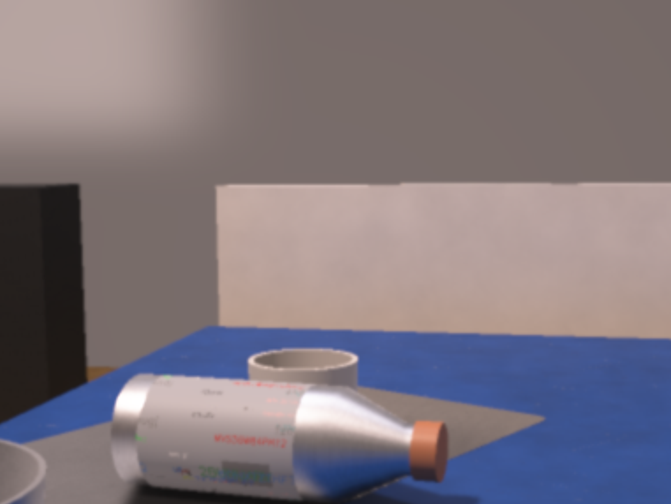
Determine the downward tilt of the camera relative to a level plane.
6 degrees

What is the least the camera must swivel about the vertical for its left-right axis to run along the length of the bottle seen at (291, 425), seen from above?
18 degrees

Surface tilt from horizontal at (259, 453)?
89 degrees

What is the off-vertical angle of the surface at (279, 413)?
43 degrees

